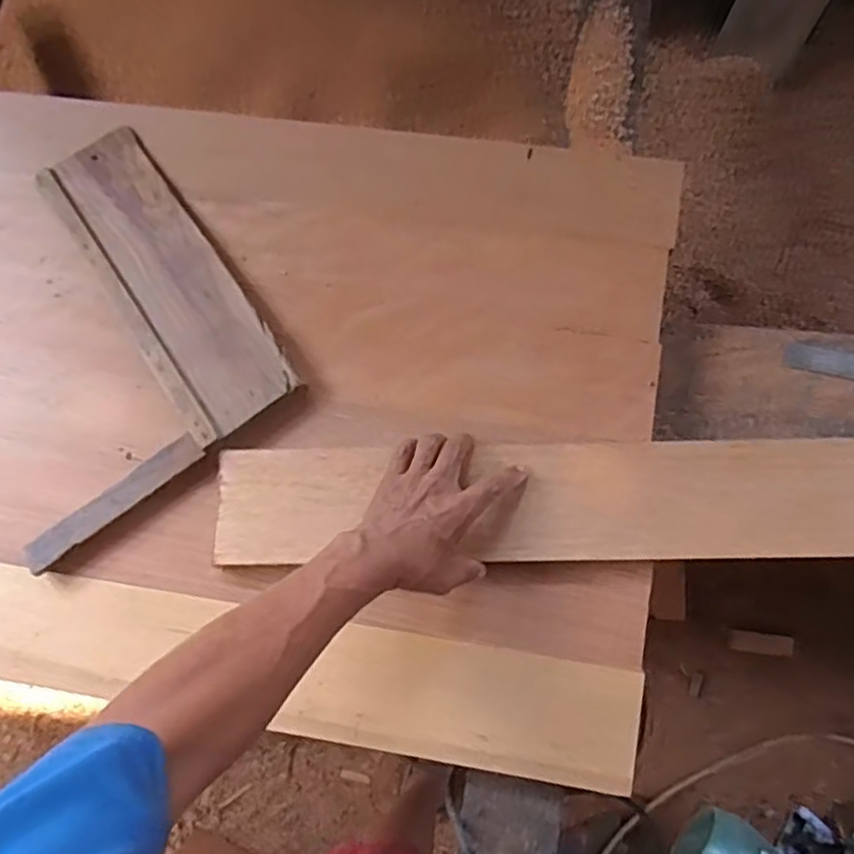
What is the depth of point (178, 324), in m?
0.702
